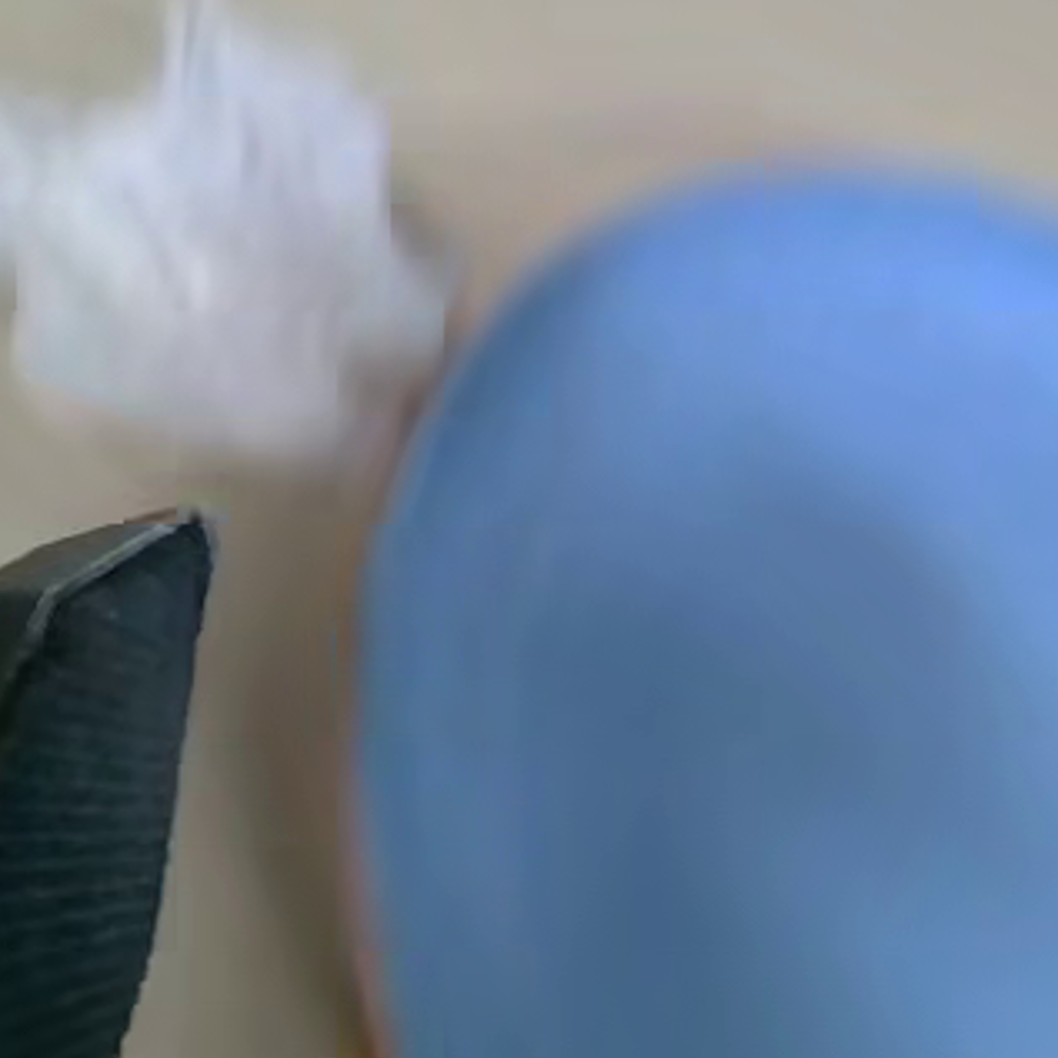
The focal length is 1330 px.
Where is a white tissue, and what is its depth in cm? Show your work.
Position in the image: (211, 288)
Opposite edges: (124, 101), (307, 465)
Span in pixels = √((307 - 124)² + (465 - 101)²) = 407 px
Physical span ≈ 4.9 cm
Depth = focal length · physical span / span in pixels = 1330 · 4.9 / 407 = 16.0 cm
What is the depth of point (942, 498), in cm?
19.9
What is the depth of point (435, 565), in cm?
14.9
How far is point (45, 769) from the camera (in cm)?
6.9
